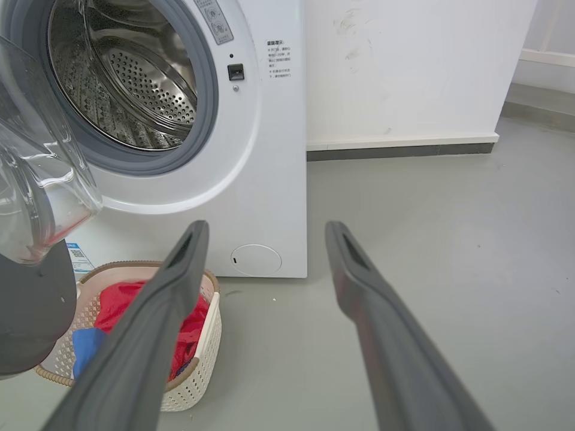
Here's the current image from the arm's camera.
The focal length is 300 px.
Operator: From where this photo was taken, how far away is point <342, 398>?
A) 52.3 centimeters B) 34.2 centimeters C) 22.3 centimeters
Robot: A)
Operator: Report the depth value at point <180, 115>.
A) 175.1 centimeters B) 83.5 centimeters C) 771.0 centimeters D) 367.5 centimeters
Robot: B)
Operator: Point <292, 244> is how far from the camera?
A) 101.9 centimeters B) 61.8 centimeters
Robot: B)
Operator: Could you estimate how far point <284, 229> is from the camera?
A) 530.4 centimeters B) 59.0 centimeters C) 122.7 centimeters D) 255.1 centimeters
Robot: B)
